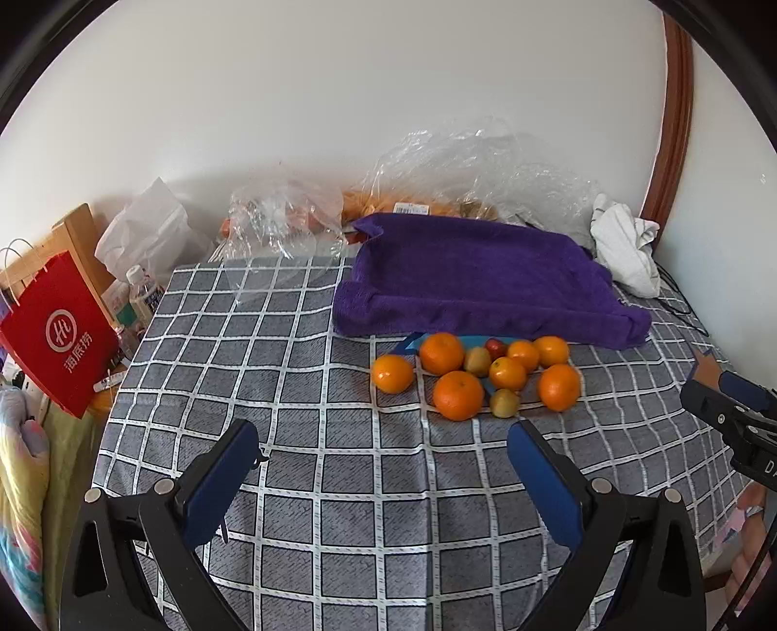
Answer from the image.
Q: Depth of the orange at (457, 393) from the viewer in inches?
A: approx. 8.7 inches
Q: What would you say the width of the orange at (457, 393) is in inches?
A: approx. 1.6 inches
